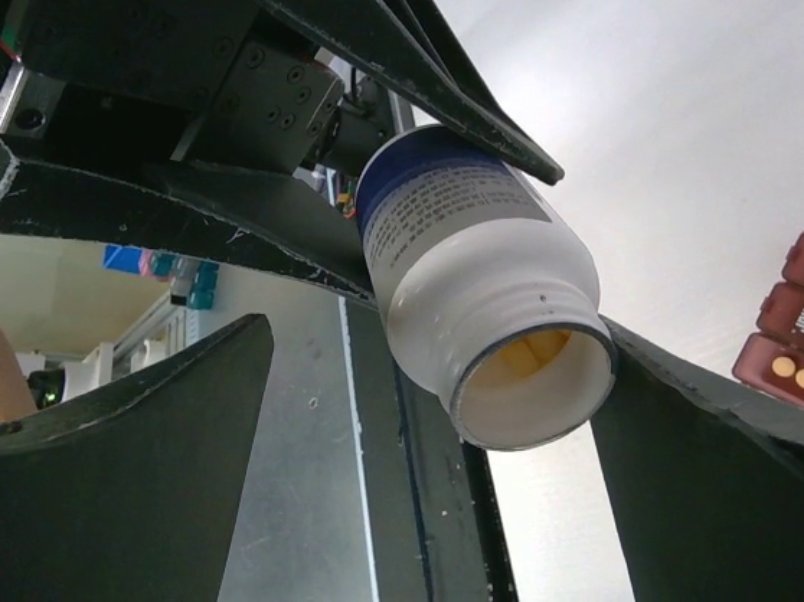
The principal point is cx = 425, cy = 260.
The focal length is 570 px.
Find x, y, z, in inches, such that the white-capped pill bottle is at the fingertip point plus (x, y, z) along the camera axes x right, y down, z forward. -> (0.5, -0.5, -1.5)
